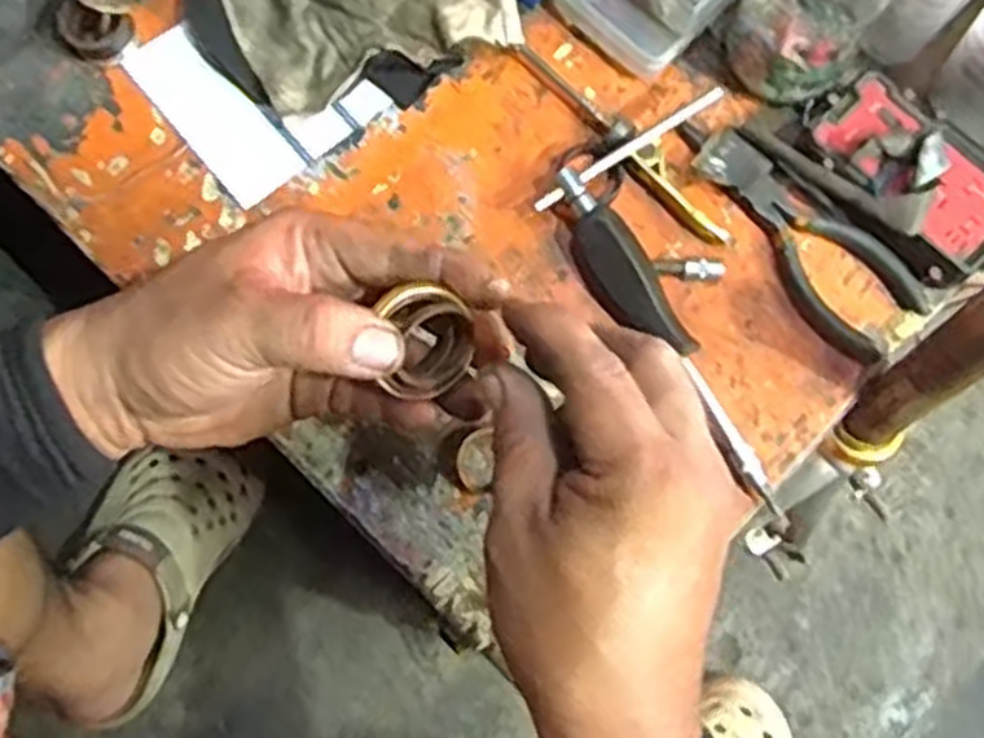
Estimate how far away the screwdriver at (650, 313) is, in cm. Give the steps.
Edge pixels: (556, 179), (766, 476)
True span across the view: about 17.6 cm
Span in pixels = sqrt((766 - 556)^2 + (476 - 179)^2) = 364 px
Focal length: about 990 px
Depth = focal length * true span / span in pixels = 990 * 17.6 / 364 = 47.9 cm
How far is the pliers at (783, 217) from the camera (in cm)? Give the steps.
Edge pixels: (692, 162), (883, 355)
True span across the view: about 13.6 cm
Span in pixels = sqrt((883 - 692)^2 + (355 - 162)^2) = 272 px
Depth = focal length * true span / span in pixels = 990 * 13.6 / 272 = 49.5 cm
